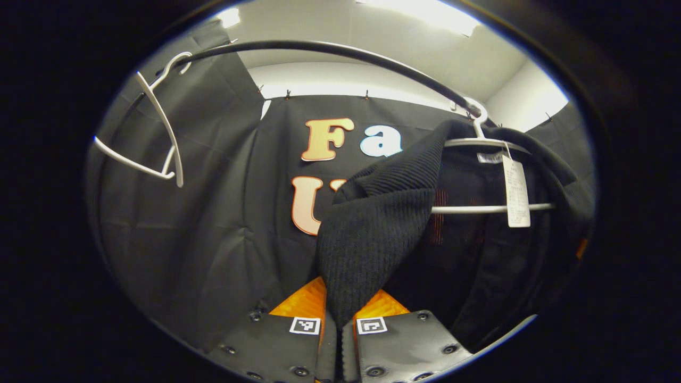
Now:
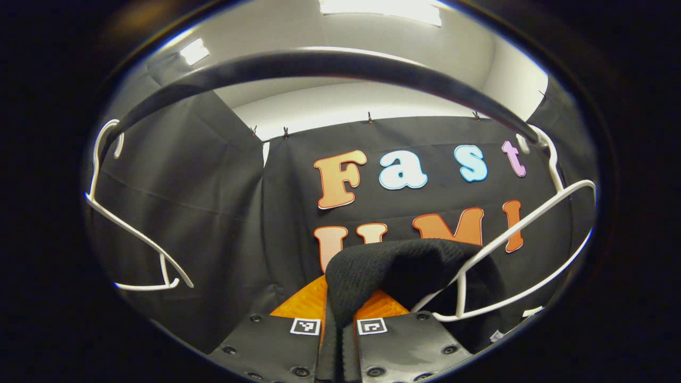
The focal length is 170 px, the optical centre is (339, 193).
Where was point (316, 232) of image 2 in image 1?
[294, 180]
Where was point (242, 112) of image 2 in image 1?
[255, 72]
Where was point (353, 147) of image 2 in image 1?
[344, 115]
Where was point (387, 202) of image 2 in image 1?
[362, 165]
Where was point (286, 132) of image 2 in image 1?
[288, 94]
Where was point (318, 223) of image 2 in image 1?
[298, 172]
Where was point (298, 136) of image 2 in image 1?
[298, 99]
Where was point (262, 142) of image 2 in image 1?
[264, 99]
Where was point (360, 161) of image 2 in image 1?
[348, 127]
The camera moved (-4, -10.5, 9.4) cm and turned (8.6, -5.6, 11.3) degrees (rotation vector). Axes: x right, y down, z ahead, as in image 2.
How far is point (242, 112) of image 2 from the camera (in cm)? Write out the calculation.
Same point in image 1: (255, 72)
Lens distortion: too large to triangulate
Estimated depth ≈ 148.8 cm
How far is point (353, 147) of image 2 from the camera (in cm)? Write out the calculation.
Same point in image 1: (344, 115)
Lens distortion: too large to triangulate
Estimated depth ≈ 83.8 cm
